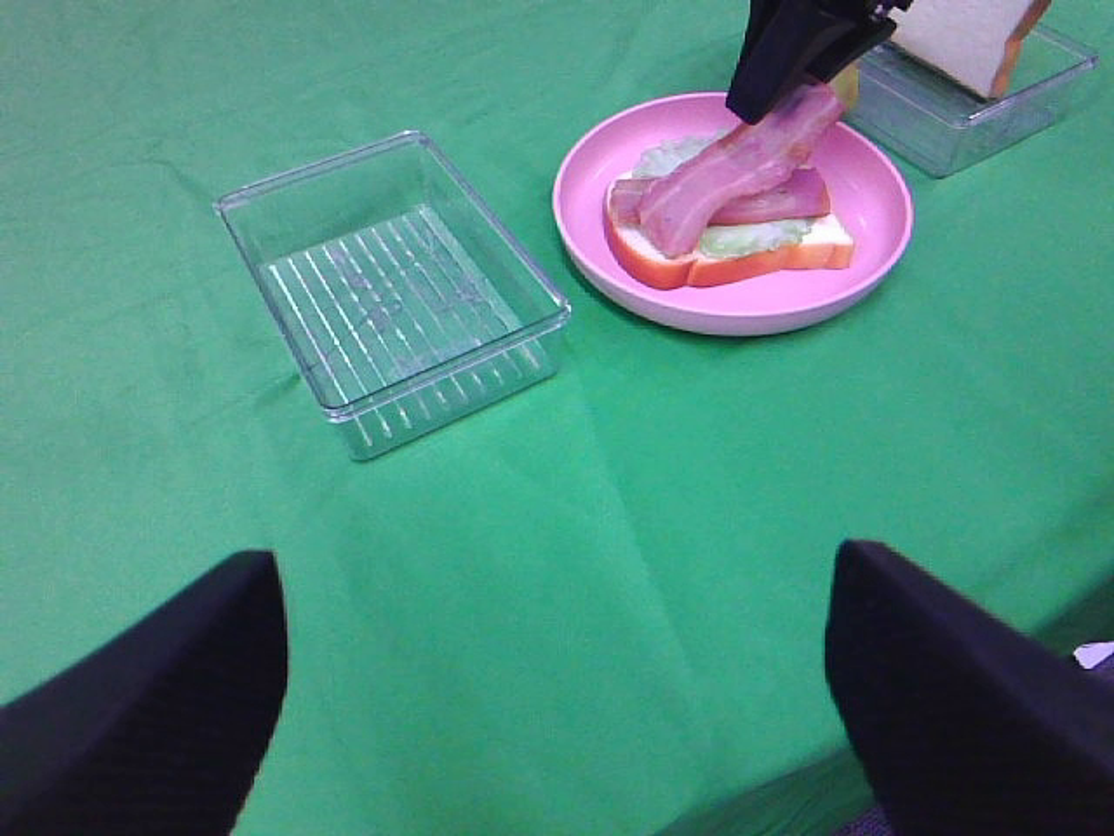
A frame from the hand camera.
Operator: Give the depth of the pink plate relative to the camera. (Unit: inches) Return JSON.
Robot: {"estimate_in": 21.0}
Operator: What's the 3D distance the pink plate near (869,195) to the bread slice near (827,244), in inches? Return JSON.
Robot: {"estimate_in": 2.4}
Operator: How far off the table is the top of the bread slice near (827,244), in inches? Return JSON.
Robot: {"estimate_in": 0.9}
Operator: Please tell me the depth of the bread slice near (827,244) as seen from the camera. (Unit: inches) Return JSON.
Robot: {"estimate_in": 19.6}
